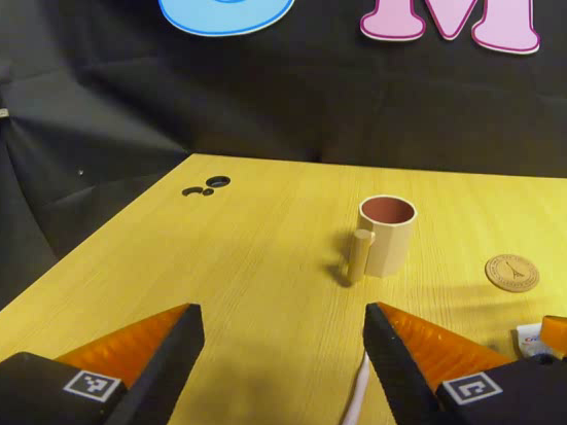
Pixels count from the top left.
Would the toothbrush @ 354,405 be farther from the viewpoint than the desk @ 248,270? Yes or no?
no
Which one is closer to the lens, the spot at pixel 268,147 or the spot at pixel 187,267, in this image? Reply in plain English.
Looks like the spot at pixel 187,267.
What's the distance to the cup @ 387,249 from the camera position? Reply in plain English.
It's about 16.1in away.
The spot at pixel 70,160 or the spot at pixel 3,162, which one's closer? Reply in plain English.
The spot at pixel 3,162, I think.
Distance from camera: which is greater, the spot at pixel 487,93 or the spot at pixel 464,131? Reply in plain English.
the spot at pixel 464,131
Report the depth value at the spot at pixel 417,131. Reply in plain English.
24.1in from the camera.
